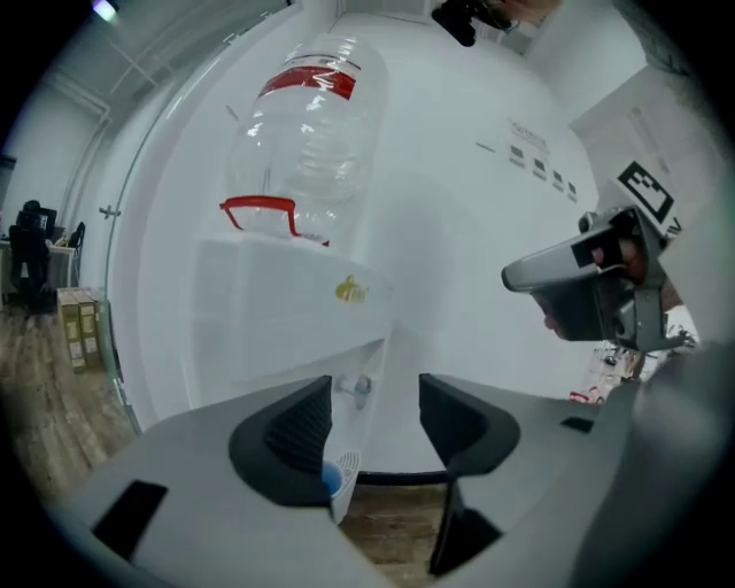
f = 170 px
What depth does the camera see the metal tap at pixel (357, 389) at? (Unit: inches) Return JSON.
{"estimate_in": 9.4}

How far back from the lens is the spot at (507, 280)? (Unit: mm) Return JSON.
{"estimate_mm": 132}

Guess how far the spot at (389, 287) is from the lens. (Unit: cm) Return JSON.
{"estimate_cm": 27.8}

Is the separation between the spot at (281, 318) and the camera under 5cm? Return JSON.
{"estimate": false}

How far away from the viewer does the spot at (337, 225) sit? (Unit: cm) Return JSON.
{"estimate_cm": 47.5}

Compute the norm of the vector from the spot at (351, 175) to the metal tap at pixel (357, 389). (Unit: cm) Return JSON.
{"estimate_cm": 55.6}

